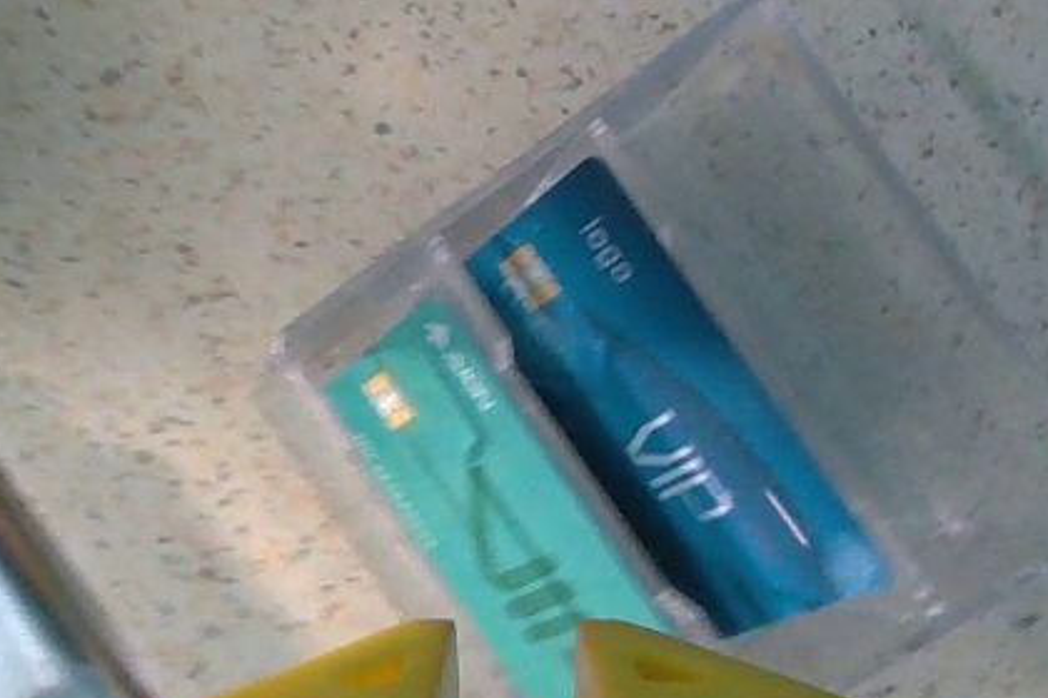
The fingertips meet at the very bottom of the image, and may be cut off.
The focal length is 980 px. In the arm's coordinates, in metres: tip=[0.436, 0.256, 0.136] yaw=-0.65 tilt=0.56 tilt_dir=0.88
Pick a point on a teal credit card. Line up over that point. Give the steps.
Teal credit card: at (502, 522)
Where the gripper would land: (506, 542)
Error right in the picture ≈ -0.002 m
Error up in the picture ≈ 0.004 m
Picture right, in the arm's axes = (cos(yaw), sin(yaw)) = (cos(-0.65), sin(-0.65)) = (0.796, -0.605)
Picture up, in the arm's axes = (-sin(yaw), cos(yaw)) = (0.605, 0.796)
Move = error right × picture right + error up × picture up = -0.002 × (0.796, -0.605) + 0.004 × (0.605, 0.796) = (0.001, 0.004) m
Goal = tip + move = (0.436, 0.256) + (0.001, 0.004) = (0.437, 0.260) m
Distance to move = √(0.001² + 0.004²) = 0.004 m
Lined up before moving (within 0.02 m)? 0.004 < 0.02, so yes
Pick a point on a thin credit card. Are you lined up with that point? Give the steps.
Thin credit card: at (674, 422)
Where the gripper would land: (506, 542)
Error right in the picture ≈ 0.029 m
Error up in the picture ≈ 0.022 m
Picture right, in the arm's axes = (cos(yaw), sin(yaw)) = (cos(-0.65), sin(-0.65)) = (0.796, -0.605)
Picture up, in the arm's axes = (-sin(yaw), cos(yaw)) = (0.605, 0.796)
Move = error right × picture right + error up × picture up = 0.029 × (0.796, -0.605) + 0.022 × (0.605, 0.796) = (0.036, 0.000) m
Goal = tip + move = (0.436, 0.256) + (0.036, 0.000) = (0.472, 0.256) m
Distance to move = √(0.036² + 0.000²) = 0.036 m
Lined up (within 0.02 m)? 0.036 ≥ 0.02, so no
